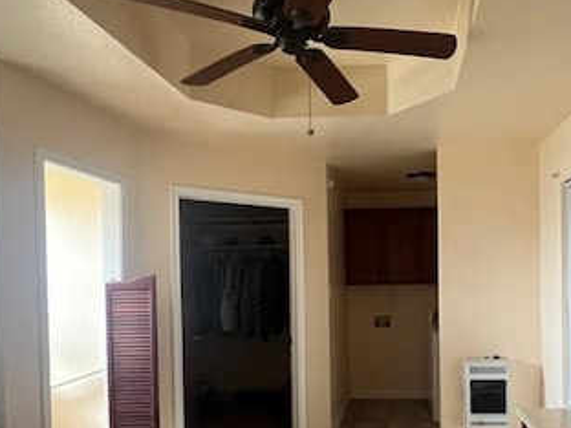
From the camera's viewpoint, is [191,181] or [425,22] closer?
[425,22]

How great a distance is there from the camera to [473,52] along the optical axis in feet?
6.61

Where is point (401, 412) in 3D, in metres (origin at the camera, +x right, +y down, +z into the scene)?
(1.25, 2.13, 4.63)

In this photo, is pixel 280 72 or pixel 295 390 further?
pixel 295 390

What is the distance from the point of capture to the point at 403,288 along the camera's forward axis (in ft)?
17.6

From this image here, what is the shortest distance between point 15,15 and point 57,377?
2344 mm

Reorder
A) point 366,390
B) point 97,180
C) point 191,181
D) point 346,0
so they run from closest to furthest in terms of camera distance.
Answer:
point 346,0 → point 97,180 → point 191,181 → point 366,390

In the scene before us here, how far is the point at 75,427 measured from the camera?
3.40 m

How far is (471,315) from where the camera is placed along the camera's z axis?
3.32 metres

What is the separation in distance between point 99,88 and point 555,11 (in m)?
2.17

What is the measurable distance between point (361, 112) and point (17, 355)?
2.20 m

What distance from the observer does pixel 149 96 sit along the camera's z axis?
2.80 metres

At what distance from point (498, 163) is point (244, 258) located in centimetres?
264

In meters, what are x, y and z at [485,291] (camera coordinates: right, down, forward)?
(1.55, 0.59, 3.32)

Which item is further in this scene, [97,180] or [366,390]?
[366,390]

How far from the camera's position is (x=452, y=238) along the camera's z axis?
3408mm

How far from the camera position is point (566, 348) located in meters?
2.69

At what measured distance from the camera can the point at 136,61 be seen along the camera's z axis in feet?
7.91

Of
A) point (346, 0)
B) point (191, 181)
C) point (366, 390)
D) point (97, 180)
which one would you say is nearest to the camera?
point (346, 0)

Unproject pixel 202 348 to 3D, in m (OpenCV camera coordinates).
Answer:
(-0.88, 1.56, 5.45)

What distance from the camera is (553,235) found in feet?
9.77

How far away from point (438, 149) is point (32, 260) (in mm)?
2635

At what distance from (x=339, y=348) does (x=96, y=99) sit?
9.62 feet
